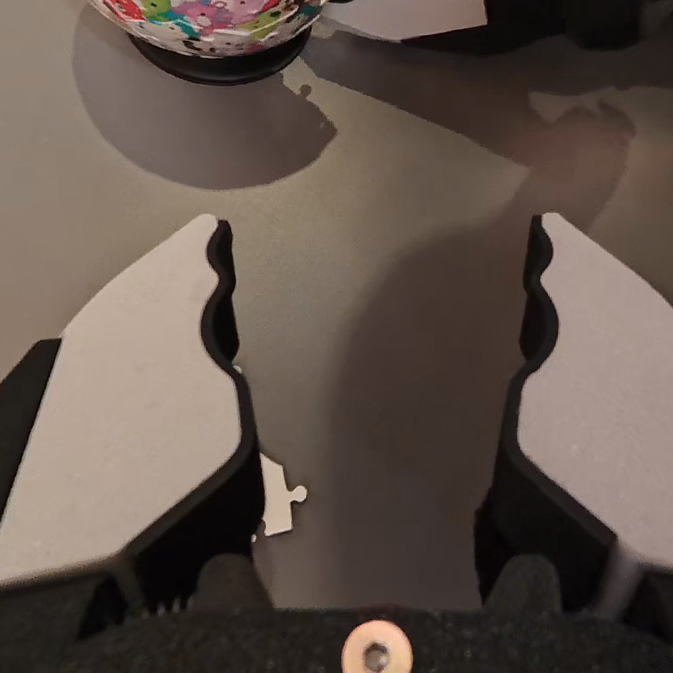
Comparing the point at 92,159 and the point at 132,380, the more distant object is the point at 92,159.
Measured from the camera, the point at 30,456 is 7.7 cm away.
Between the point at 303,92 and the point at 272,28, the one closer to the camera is the point at 272,28.
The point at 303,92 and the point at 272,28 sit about 5.9 cm from each other.
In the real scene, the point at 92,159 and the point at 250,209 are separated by 7.1 cm, point to point.
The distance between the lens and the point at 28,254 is 24.4 cm.
